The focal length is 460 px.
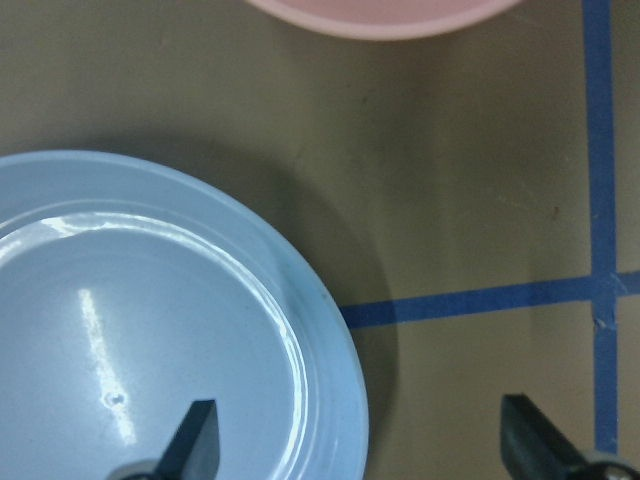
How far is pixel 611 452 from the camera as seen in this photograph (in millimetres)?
198

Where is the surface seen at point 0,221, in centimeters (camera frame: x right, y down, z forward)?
(-11.8, -0.6, 16.7)

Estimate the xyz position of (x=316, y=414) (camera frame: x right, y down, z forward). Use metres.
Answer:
(-0.004, 0.071, 0.186)

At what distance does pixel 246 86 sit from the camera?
0.560 ft

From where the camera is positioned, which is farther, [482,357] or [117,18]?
[482,357]

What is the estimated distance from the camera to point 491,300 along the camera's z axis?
185 millimetres

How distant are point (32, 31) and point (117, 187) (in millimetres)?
66

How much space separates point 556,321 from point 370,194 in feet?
0.302

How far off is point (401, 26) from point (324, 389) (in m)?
0.132

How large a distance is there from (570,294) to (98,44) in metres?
0.204

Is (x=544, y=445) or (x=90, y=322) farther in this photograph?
(x=90, y=322)

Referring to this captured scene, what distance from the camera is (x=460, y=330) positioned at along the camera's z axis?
0.188 meters

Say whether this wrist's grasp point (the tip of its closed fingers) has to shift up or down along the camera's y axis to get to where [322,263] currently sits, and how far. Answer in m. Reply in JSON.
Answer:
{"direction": "up", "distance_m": 0.049}

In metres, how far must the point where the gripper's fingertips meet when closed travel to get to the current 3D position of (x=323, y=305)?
0.038

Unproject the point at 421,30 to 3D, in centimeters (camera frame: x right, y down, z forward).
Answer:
(2.4, -5.1, 11.5)

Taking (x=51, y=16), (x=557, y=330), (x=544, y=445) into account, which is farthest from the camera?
(x=557, y=330)

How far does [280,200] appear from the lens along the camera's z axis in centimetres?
17.9

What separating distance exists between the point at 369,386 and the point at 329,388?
0.020 m

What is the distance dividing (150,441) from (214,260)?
0.271ft

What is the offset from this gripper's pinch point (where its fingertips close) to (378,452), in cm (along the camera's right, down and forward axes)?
(1.2, 3.2, 3.7)

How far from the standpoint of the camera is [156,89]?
171 millimetres

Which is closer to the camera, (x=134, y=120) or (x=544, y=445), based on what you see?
(x=544, y=445)

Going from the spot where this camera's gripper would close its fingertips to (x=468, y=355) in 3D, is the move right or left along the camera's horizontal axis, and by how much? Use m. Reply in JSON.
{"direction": "right", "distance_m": 0.048}

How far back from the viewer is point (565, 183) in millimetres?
178

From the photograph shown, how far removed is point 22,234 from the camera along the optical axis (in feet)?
0.561

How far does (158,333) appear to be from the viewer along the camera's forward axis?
182mm

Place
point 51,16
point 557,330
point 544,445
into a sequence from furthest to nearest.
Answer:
point 557,330 > point 51,16 > point 544,445
